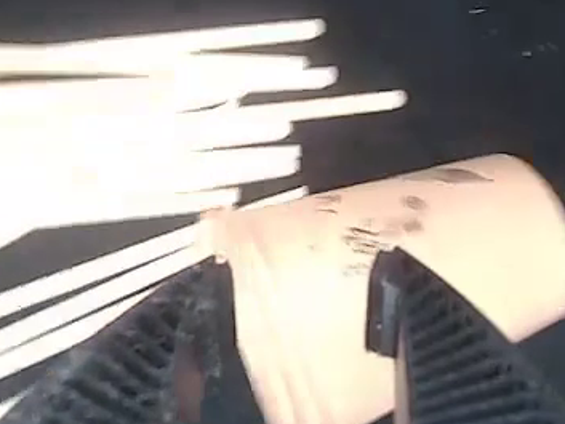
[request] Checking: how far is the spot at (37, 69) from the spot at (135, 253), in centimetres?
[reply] 6.6 cm
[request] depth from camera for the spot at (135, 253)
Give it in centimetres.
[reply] 24.1 cm
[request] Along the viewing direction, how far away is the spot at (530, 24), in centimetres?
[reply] 22.6 cm
